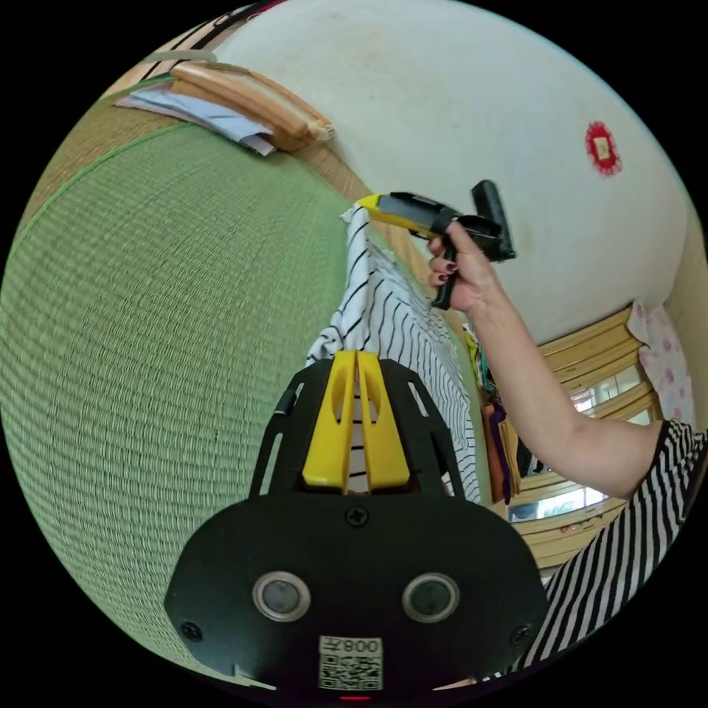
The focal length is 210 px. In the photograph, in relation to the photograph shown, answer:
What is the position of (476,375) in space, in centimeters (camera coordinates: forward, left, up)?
(110.7, -69.4, -9.3)

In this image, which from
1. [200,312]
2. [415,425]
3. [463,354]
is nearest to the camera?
[415,425]

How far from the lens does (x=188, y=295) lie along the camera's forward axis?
131 mm

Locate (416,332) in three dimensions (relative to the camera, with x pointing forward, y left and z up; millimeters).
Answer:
(446, -130, 60)

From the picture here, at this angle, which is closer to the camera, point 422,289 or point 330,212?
point 330,212

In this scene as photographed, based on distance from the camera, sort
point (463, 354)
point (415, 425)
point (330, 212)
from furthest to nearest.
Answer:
point (463, 354) → point (330, 212) → point (415, 425)

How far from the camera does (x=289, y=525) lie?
0.04 meters

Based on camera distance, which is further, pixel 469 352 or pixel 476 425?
pixel 469 352

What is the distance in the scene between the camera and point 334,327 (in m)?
0.25

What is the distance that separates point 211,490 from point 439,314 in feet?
2.64

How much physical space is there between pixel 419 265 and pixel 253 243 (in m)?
0.73

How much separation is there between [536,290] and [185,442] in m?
1.67

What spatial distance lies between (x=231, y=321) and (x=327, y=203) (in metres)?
0.37

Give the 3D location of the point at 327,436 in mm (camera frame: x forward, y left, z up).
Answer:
(75, 11, -29)

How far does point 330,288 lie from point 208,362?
0.20 metres

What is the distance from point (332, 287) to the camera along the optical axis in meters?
0.29

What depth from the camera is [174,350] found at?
0.375 feet

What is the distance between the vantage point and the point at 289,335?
20.7 cm

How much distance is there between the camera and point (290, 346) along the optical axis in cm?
20.4

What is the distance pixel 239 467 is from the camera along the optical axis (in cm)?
12.6

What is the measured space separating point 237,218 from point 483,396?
1364 millimetres

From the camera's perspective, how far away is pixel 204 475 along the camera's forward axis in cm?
10.5

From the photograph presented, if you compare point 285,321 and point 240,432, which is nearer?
point 240,432
